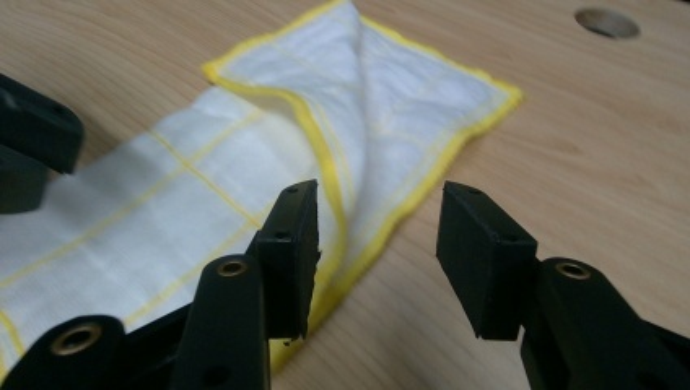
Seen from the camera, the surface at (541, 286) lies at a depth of 0.064 m.
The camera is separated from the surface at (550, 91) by 0.231 m.
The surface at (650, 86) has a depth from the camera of 0.238 m.
